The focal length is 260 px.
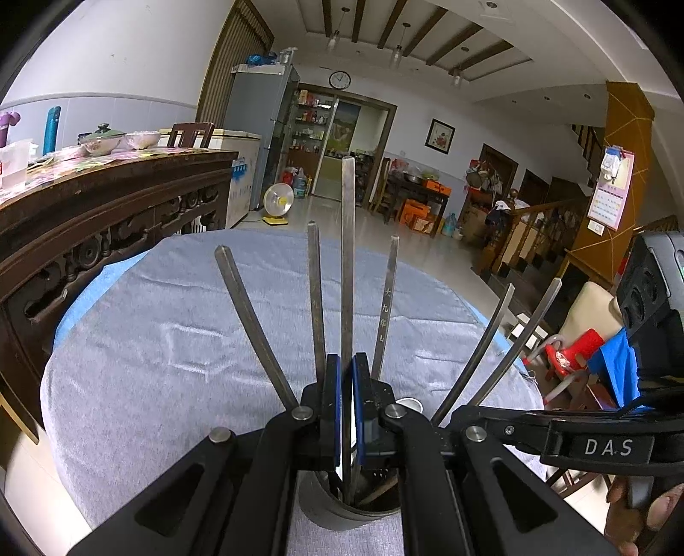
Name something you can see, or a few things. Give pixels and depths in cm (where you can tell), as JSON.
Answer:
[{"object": "red plastic stool", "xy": [573, 351]}, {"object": "round metal holder", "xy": [342, 509]}, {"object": "grey cloth", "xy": [170, 342], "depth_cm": 30.4}, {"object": "dark carved wooden table", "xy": [106, 205]}]

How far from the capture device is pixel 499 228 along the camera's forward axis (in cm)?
301.0

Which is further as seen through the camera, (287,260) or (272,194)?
(272,194)

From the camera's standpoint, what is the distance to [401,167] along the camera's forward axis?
4289 mm

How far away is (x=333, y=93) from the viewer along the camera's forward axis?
354.5 centimetres

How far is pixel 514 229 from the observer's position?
2.86 m

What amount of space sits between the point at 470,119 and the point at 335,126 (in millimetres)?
2624

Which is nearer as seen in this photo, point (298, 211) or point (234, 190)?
point (234, 190)

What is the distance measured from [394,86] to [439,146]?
142.1cm

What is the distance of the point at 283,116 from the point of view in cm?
271.0

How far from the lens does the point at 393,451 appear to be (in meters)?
0.07

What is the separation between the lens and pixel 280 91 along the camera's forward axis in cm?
223.8

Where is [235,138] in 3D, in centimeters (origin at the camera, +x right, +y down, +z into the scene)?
(-80.9, -122.7, 167.6)

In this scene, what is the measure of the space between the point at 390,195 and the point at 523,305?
293.9 centimetres

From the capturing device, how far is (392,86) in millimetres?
3483

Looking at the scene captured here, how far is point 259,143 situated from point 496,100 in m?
4.45

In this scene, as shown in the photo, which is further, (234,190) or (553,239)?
(553,239)

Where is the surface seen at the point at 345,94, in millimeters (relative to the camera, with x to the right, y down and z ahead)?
(120, -3486, 3568)
